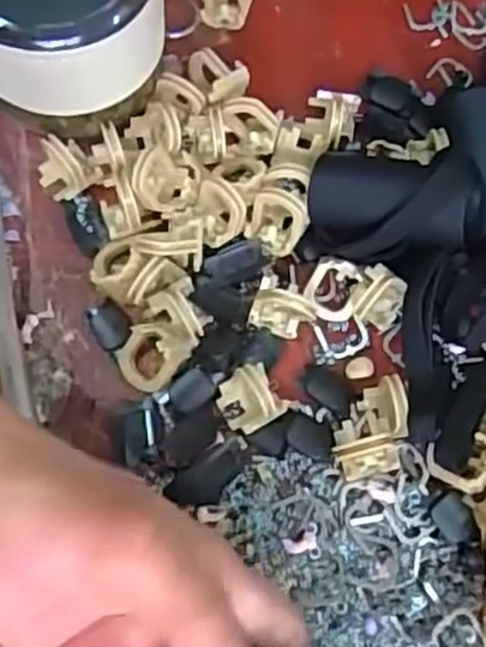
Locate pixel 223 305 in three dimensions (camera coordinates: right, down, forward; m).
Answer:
(-0.007, -0.008, 0.301)

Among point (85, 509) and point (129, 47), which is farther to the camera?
point (129, 47)

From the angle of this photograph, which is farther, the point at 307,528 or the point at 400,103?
the point at 400,103

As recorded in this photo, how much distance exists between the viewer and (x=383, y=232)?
0.28m

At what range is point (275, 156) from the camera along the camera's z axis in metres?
0.31

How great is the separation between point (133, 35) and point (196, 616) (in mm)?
186

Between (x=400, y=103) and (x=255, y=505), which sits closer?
(x=255, y=505)

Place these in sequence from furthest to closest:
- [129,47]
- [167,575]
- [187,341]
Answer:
[187,341], [129,47], [167,575]

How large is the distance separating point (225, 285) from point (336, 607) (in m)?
0.12

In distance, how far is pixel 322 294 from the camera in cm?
30.8

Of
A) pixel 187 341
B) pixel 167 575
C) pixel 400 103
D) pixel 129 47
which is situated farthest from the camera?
pixel 400 103

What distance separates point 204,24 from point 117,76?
3.15 inches

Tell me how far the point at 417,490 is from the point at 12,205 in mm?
193

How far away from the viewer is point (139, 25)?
0.854 feet

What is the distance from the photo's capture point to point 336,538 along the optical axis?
28.0 cm

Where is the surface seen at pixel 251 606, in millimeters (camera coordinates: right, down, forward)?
(3, 81, 227)

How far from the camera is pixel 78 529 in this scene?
19.4 centimetres

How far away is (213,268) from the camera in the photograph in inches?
11.74

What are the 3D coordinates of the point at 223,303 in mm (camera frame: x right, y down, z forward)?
(-7, -8, 301)

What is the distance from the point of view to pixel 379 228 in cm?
27.7

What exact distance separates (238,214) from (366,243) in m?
0.05

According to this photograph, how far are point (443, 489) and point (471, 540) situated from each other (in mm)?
20

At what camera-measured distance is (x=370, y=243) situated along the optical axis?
0.933ft
